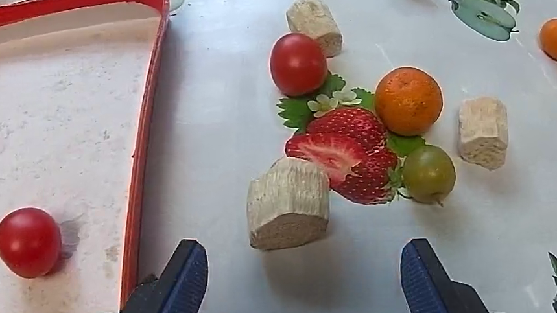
Input: I'm trying to figure out the layout here. Is the red tomato at (25,234) on the left or the right of the orange at (407,103) in the photo?
(A) right (B) left
Output: B
Input: versus the red-rimmed tray at (29,85), is the red tomato at (25,234) farther or closer in camera depth?
(A) closer (B) farther
Output: A
Input: Is the orange at (407,103) too wide to grasp if the fingers open to 6.1 cm?
(A) No (B) Yes
Output: A
